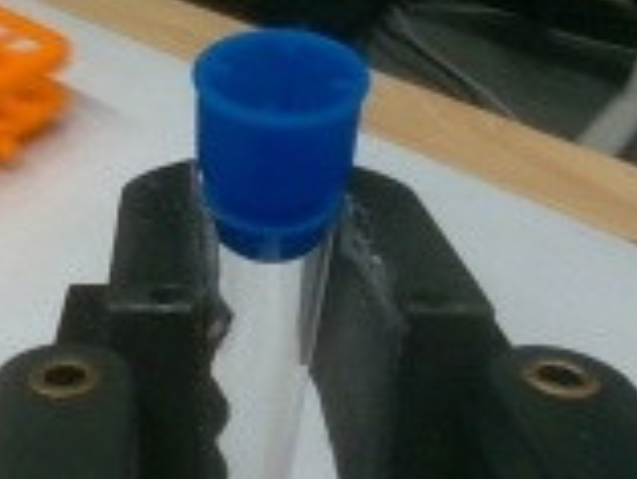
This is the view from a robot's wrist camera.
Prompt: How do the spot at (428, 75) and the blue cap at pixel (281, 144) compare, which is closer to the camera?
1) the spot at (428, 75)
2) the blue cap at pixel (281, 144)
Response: 2

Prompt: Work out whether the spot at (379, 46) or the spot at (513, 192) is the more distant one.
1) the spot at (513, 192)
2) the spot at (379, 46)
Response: 2

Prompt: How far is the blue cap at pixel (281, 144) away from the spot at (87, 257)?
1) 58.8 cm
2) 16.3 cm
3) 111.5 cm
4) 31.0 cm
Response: 4

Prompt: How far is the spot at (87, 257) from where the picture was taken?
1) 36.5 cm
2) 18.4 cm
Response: 1

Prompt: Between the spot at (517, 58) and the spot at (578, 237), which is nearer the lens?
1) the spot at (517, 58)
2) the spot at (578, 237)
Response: 2

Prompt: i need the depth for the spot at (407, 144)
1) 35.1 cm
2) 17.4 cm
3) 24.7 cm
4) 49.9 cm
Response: 4

